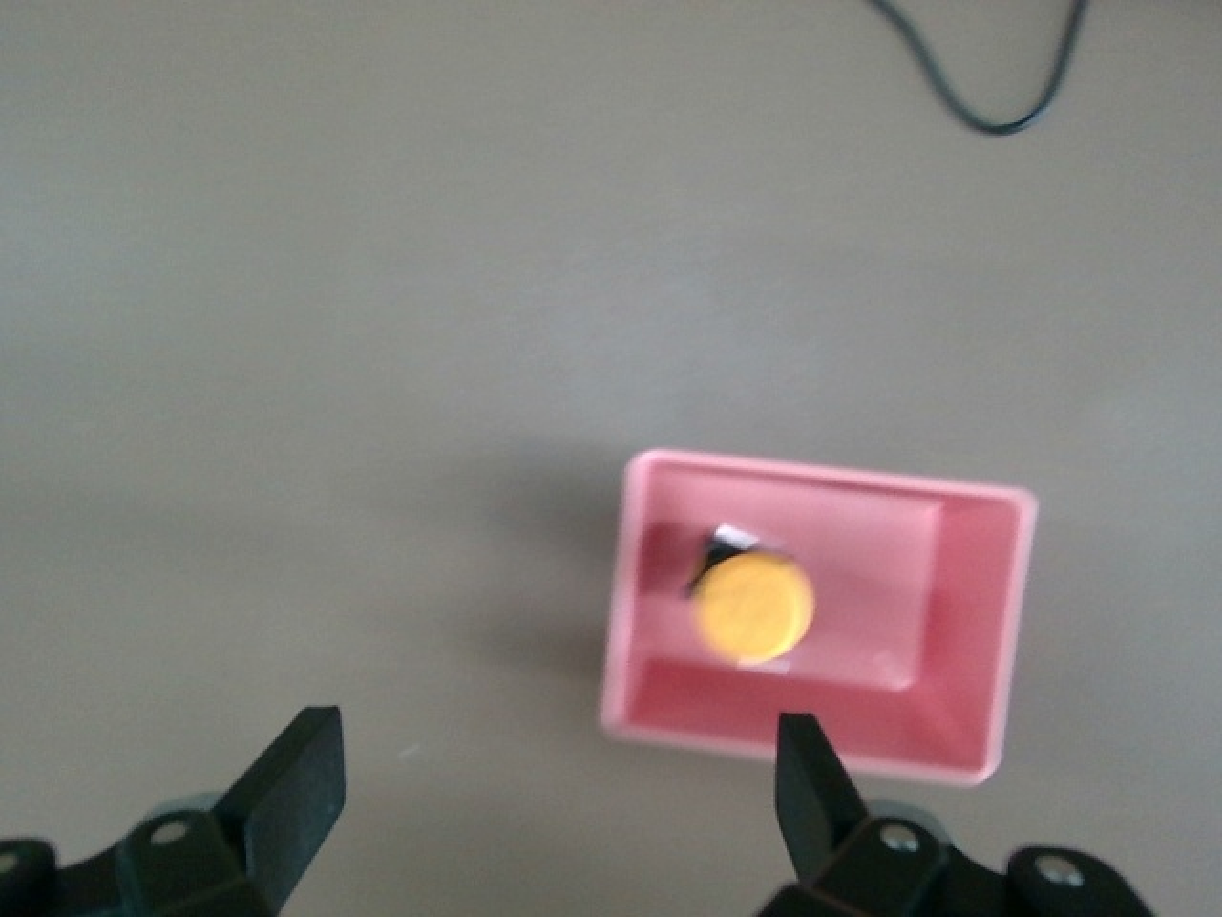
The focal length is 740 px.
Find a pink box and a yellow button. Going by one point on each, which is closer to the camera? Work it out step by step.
Pink box: pixel (902, 667), depth ≈ 34.1 cm
Yellow button: pixel (757, 597), depth ≈ 26.0 cm
Compare the depths: 26.0 < 34.1
Closer: yellow button
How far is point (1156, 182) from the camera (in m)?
0.320
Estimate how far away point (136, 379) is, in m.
0.365
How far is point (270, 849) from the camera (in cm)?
11.7
